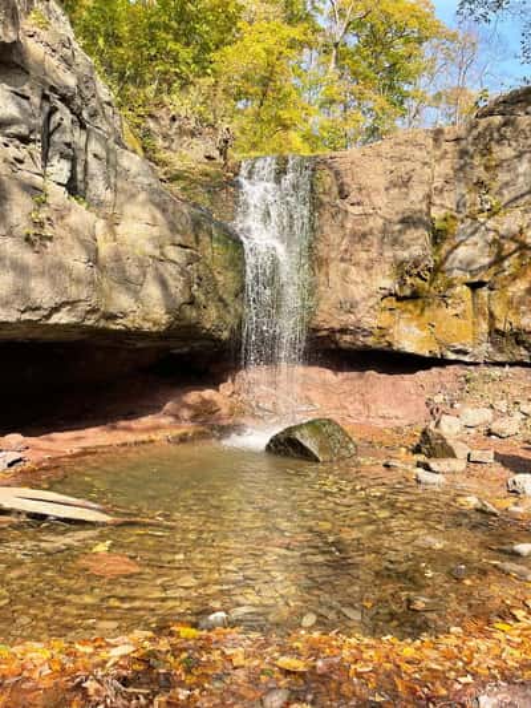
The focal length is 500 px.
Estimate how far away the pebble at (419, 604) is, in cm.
333.8
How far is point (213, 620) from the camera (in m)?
3.010
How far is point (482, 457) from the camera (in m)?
7.707
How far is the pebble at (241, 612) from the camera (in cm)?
320.5
